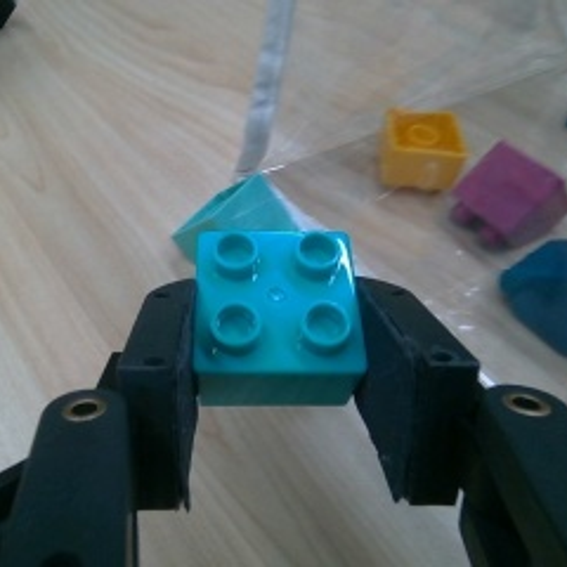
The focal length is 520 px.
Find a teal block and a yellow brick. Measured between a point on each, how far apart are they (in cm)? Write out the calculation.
Teal block: pixel (277, 327), depth ≈ 9.6 cm
Yellow brick: pixel (424, 152), depth ≈ 21.7 cm
Difference across the image ≈ 9.6 cm
Depth difference = 21.7 − 9.6 = 12.1 cm
Distance = √(difference across the image² + depth difference²) = √(9.6² + 12.1²) = 15.4 cm
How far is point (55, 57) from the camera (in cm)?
30.8
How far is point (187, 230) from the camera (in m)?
0.199
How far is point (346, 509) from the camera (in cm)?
15.1
